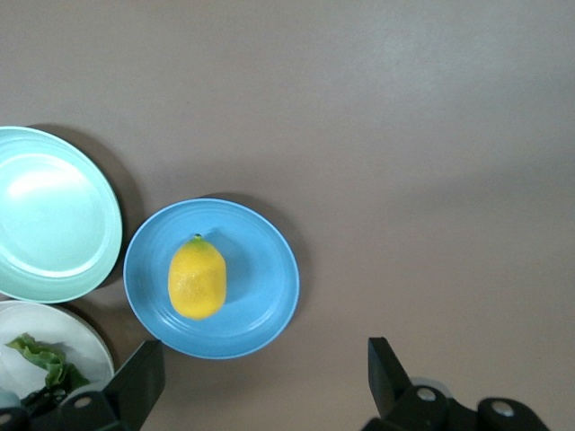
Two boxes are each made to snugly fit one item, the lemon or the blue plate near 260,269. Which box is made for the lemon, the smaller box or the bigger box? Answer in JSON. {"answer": "the smaller box"}
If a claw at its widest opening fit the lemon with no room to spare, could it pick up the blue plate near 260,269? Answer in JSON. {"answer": "no"}
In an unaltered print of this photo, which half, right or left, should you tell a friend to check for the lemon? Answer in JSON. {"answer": "left"}
